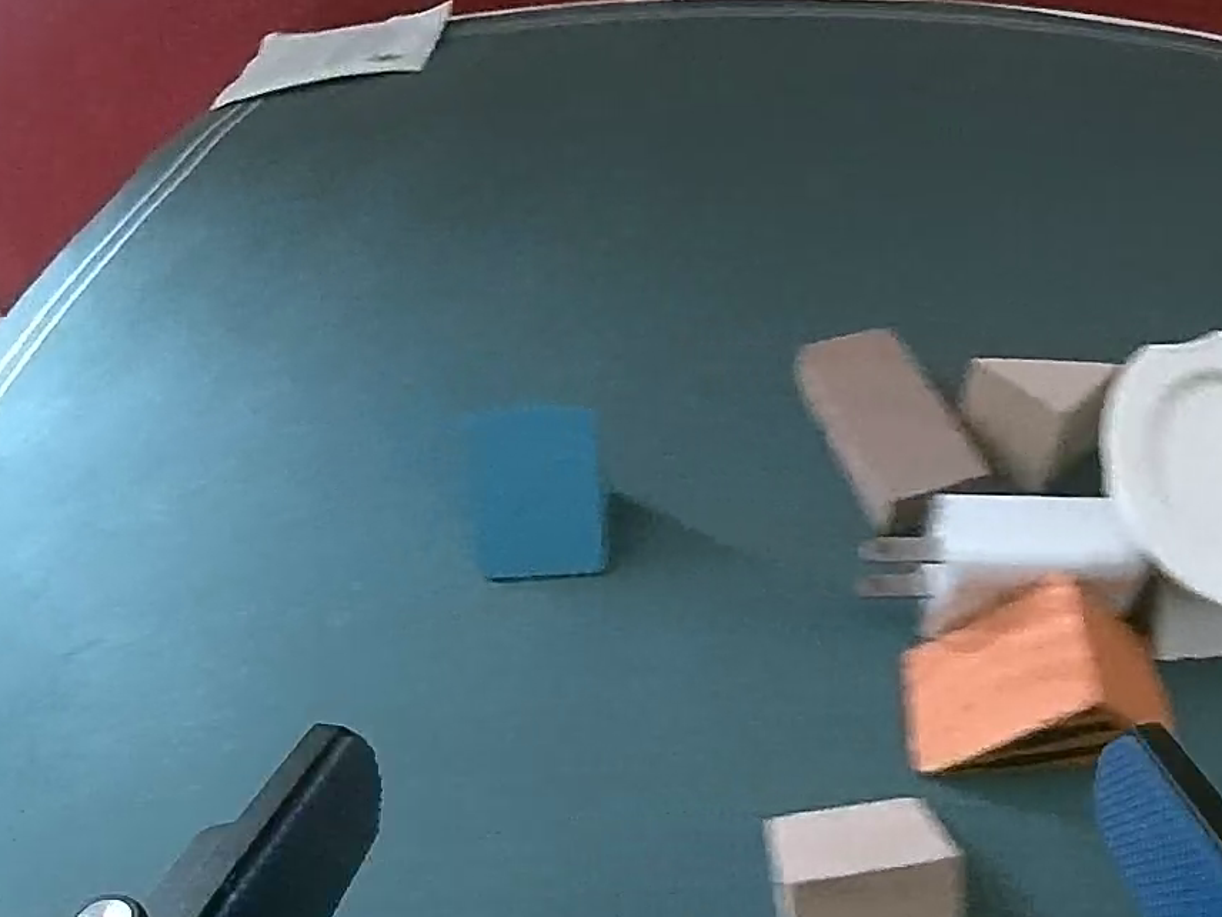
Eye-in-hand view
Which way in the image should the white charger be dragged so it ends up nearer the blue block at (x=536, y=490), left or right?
left
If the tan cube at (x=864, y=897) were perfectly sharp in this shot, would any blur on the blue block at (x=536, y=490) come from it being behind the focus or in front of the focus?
behind the focus
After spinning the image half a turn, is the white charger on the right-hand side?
no
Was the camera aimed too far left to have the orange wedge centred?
yes
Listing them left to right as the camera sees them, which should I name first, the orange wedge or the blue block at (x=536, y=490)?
the blue block
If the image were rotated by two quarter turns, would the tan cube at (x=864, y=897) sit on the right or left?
left
